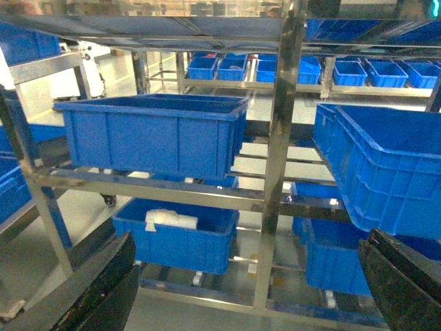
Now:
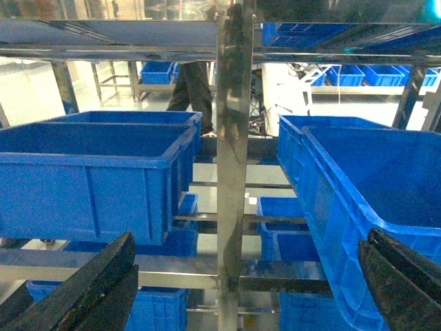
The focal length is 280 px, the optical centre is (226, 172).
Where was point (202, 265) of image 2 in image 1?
[253, 194]
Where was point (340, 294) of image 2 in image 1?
[353, 210]
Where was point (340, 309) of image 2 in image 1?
[352, 219]
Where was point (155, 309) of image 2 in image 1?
[206, 245]
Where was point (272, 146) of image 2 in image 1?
[309, 131]
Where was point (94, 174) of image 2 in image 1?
[182, 123]
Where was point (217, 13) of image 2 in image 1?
[283, 13]
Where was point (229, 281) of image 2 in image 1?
[272, 205]
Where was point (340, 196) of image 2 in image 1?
[357, 142]
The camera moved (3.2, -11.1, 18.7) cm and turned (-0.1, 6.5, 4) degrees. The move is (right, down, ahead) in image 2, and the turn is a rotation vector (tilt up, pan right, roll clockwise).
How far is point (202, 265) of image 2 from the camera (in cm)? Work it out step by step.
Same point in image 1: (253, 194)
Lens distortion: small
Corrected for the turn = (253, 194) rotated by (0.1, -6.5, -4) degrees = (223, 193)
Shift in y = 193 − 265 = -72 px
Pixels from centre = 193 − 172 = 21 px
Depth = (focal length × move down − pixels from centre × move ahead) ÷ shift = (280 × (-11.1) − 21 × 18.7) ÷ (-72) = (-3108 − 392.7) ÷ (-72) = -3500.7 ÷ (-72) = 48.6 cm
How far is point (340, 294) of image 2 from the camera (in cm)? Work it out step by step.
Same point in image 1: (353, 210)
Lens distortion: small
Corrected for the turn = (353, 210) rotated by (0.1, -6.5, -4) degrees = (319, 200)
Shift in y = 200 − 294 = -94 px
Pixels from centre = 200 − 172 = 28 px
Depth = (focal length × move down − pixels from centre × move ahead) ÷ shift = (280 × (-11.1) − 28 × 18.7) ÷ (-94) = (-3108 − 523.6) ÷ (-94) = -3631.6 ÷ (-94) = 38.6 cm
